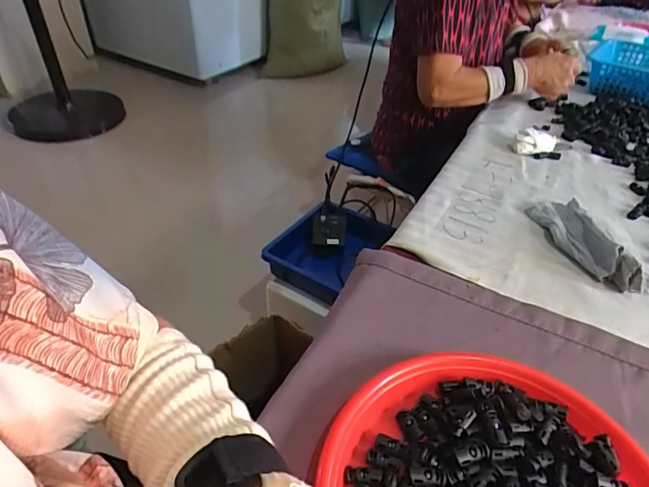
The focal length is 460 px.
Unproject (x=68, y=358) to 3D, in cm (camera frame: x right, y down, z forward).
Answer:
(-12.7, 5.7, 23.1)

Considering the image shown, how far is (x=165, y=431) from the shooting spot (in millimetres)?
245

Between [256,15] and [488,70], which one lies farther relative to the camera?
[256,15]

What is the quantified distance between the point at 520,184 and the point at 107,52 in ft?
7.659

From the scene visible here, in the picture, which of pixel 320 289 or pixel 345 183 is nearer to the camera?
pixel 320 289

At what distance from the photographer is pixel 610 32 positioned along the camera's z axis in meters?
1.258

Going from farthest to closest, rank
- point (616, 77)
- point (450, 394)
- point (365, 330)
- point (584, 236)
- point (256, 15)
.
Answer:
1. point (256, 15)
2. point (616, 77)
3. point (584, 236)
4. point (365, 330)
5. point (450, 394)

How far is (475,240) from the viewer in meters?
0.598

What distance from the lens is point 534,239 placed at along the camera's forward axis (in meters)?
0.607

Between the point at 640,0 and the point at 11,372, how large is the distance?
7.314 ft

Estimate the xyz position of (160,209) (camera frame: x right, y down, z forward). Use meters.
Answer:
(-0.665, -0.136, 1.887)

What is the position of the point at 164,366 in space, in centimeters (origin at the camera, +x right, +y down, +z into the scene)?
(-9.5, 7.3, 27.4)

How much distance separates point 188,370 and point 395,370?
0.199 meters

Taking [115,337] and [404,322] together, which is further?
[404,322]

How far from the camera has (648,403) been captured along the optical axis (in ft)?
1.363

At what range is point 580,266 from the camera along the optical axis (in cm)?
55.5

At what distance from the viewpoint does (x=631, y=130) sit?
84.2 centimetres

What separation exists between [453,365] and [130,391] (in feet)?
0.905

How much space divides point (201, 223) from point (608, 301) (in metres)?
1.635

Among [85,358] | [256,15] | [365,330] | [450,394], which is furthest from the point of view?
[256,15]

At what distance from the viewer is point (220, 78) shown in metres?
2.235

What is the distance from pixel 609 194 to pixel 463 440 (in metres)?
0.518

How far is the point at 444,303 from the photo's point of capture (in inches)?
19.70
